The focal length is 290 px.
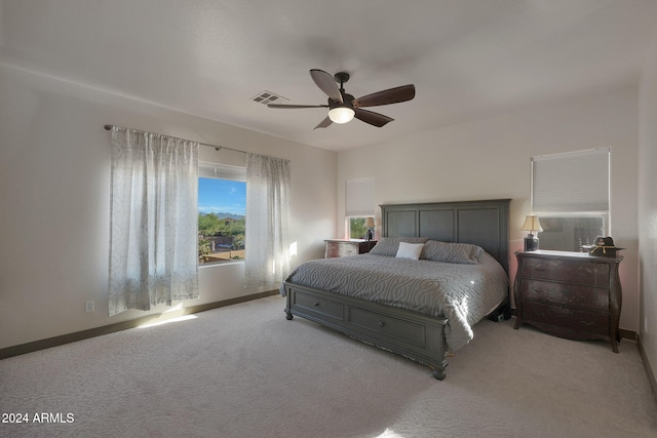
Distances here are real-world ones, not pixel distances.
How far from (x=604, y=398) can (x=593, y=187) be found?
2.50 m

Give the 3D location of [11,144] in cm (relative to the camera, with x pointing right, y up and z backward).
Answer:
(-313, 74, -286)

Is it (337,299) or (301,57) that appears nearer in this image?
(301,57)

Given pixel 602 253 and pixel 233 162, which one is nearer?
pixel 602 253

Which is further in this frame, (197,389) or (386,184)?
(386,184)

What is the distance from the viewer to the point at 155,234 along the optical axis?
12.1ft

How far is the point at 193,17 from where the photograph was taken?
218cm

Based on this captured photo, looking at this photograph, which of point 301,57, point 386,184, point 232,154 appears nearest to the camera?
point 301,57

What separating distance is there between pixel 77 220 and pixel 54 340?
1294 millimetres

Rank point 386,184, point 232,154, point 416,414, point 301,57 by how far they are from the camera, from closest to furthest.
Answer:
point 416,414
point 301,57
point 232,154
point 386,184

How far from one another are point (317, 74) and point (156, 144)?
2.65 metres

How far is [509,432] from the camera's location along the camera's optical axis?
1.80m

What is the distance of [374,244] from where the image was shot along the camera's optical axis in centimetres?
539

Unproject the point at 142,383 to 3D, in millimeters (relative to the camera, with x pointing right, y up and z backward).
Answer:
(-1525, -1345, -2367)

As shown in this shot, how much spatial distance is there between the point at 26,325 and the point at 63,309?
0.30 meters

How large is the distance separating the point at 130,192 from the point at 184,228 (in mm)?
771

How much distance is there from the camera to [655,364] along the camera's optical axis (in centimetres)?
216

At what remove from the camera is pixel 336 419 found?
1.95 meters

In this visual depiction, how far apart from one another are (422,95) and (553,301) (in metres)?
2.79

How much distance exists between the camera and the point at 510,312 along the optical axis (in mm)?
3889

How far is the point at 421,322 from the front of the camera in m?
2.54

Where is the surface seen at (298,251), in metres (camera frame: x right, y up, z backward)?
(-0.58, -0.63, -5.51)

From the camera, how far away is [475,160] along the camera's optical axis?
439 centimetres
